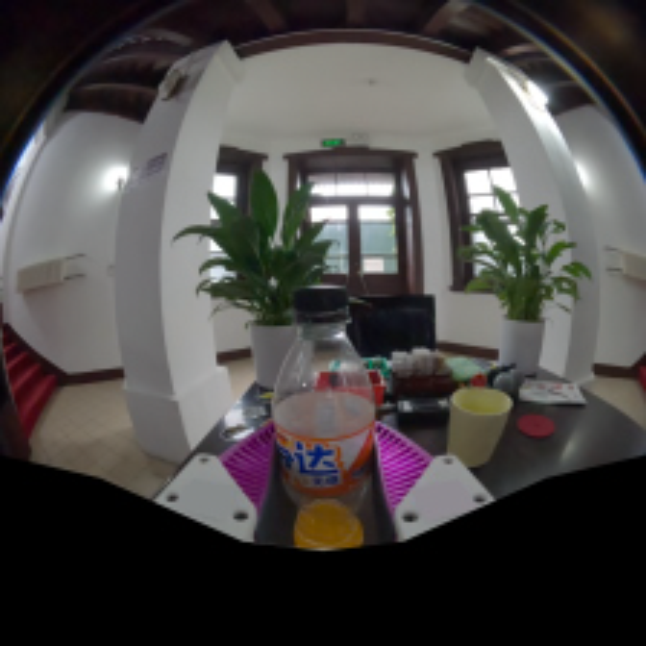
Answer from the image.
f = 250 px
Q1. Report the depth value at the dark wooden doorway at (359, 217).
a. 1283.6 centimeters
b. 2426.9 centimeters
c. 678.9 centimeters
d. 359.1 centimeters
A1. d. 359.1 centimeters

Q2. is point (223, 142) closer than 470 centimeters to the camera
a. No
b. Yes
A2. b. Yes

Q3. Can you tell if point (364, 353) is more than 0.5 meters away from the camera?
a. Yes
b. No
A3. a. Yes

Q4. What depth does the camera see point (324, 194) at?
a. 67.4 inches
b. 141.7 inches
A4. b. 141.7 inches

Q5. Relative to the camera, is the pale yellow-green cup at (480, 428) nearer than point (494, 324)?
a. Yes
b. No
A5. a. Yes

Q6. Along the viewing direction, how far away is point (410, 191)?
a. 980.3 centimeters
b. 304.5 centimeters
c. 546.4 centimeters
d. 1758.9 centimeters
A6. b. 304.5 centimeters

